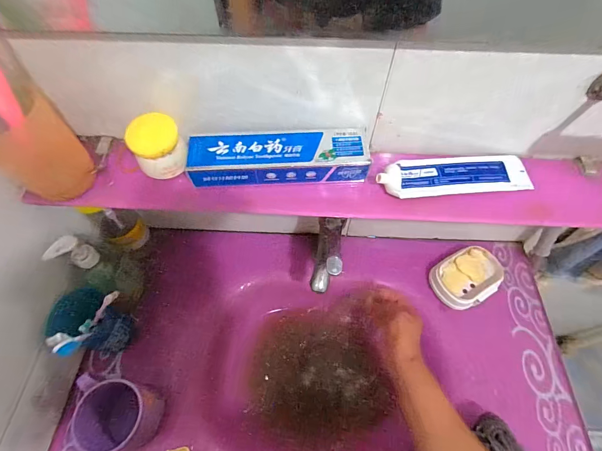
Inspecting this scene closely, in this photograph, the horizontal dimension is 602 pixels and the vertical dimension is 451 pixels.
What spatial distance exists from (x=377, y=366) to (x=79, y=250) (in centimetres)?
50.7

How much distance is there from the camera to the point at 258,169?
0.378m

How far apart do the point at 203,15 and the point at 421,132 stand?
24.42 inches

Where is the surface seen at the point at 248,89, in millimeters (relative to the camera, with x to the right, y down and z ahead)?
(-60, -155, 363)

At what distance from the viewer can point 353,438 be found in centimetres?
51.4

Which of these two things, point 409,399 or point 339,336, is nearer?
point 409,399

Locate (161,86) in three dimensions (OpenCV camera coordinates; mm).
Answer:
(-167, -168, 383)

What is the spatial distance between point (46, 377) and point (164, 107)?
0.410 m

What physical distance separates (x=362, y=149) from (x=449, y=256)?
34.6 cm

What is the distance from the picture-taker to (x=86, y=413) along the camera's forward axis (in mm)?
399

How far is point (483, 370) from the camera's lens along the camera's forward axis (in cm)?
53.7

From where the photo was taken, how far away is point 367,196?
0.419m

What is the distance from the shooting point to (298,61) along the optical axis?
341 mm

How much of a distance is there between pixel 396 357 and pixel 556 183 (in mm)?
310

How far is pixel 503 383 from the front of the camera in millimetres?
521

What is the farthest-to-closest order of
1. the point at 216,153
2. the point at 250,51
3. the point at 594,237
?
the point at 594,237, the point at 216,153, the point at 250,51

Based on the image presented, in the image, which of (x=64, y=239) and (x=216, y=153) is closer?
(x=216, y=153)

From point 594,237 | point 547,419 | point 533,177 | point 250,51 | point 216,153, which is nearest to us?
point 250,51

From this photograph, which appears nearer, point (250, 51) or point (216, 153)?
point (250, 51)

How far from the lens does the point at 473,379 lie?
1.744 ft

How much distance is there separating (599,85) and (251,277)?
0.568m

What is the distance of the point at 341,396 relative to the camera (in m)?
0.550

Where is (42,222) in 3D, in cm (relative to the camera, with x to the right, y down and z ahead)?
(-33.9, -0.4, 41.6)
